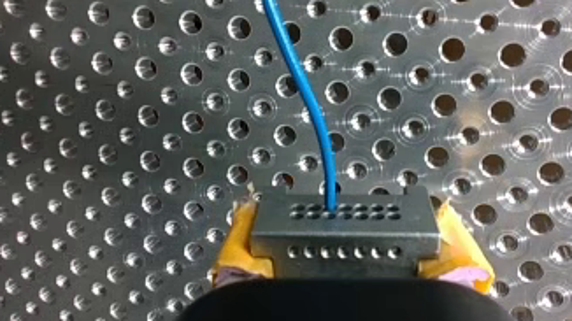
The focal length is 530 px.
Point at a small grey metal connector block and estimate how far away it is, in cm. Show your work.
Position in the image: (367, 241)
Edges: (253, 231), (439, 231)
Span in the image = 439 - 253 = 186 px
Actual span ≈ 4.1 cm
Depth = focal length × actual span / span in the image = 530 × 4.1 / 186 = 11.7 cm
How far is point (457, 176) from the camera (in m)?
0.20
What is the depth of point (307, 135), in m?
0.21
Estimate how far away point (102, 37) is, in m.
0.22
